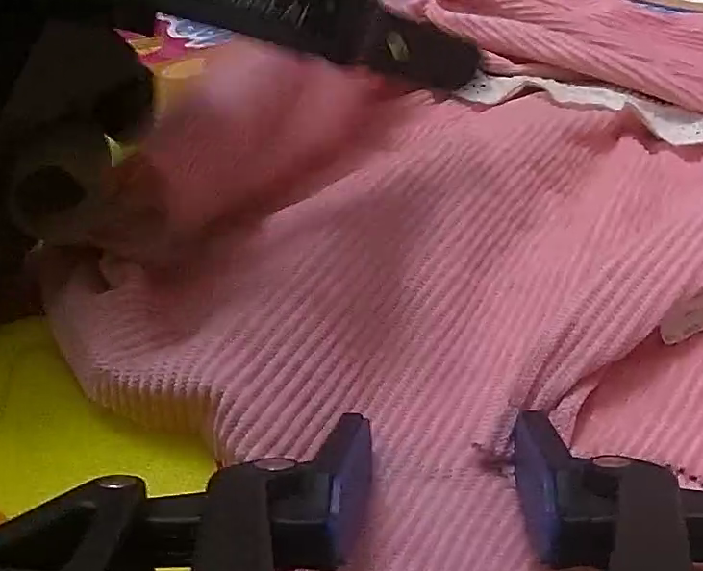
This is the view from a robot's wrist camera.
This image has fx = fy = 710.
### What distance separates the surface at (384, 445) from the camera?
13.6 centimetres.

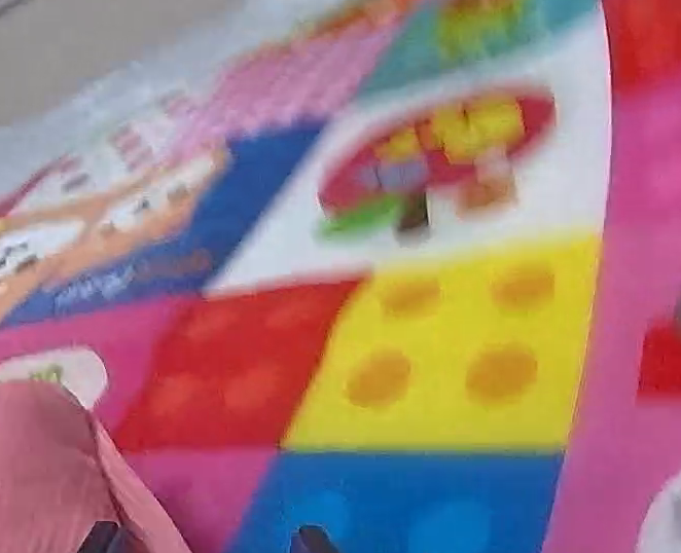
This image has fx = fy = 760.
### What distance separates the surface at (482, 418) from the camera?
21.7 centimetres.

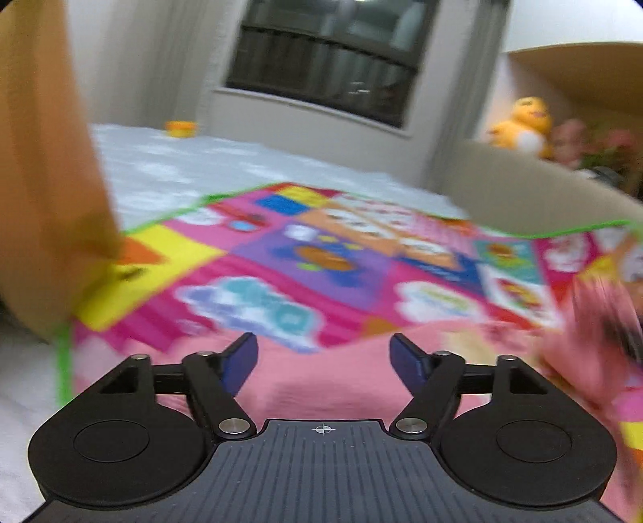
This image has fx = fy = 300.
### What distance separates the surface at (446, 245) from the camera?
63.8 centimetres.

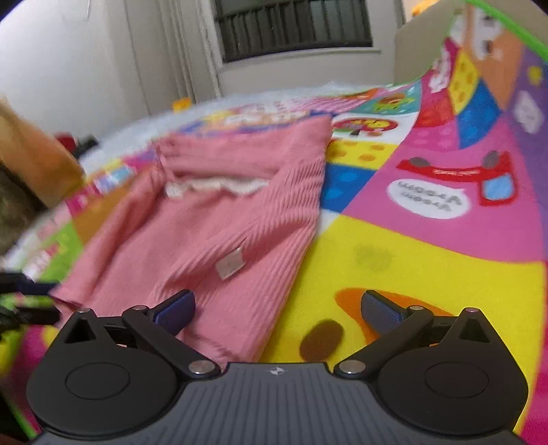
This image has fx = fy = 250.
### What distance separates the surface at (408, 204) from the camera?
21.6 centimetres.

